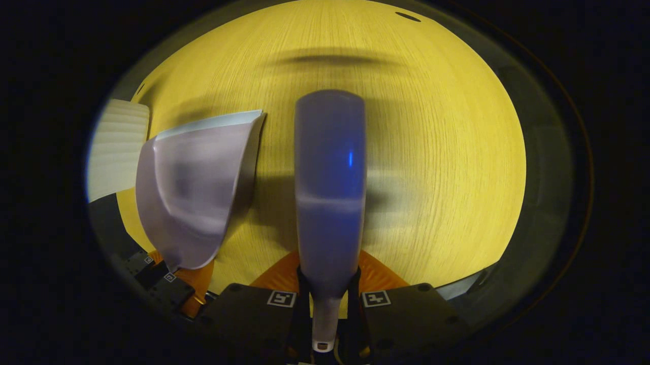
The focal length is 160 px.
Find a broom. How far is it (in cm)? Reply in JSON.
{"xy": [330, 177], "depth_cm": 7.0}
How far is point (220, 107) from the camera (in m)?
0.11
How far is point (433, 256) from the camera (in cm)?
13.1
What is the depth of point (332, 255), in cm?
8.0
